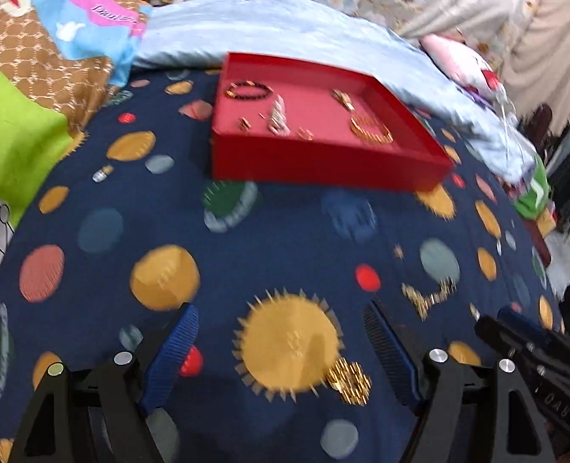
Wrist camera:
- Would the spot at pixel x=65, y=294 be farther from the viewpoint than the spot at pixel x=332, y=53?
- no
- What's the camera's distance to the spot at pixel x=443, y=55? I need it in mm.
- 788 mm
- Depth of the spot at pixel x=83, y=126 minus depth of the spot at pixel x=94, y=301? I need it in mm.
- 107 mm
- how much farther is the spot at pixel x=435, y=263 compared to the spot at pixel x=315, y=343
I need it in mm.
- 60 mm
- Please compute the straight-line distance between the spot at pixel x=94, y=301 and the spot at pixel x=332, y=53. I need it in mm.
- 576 mm
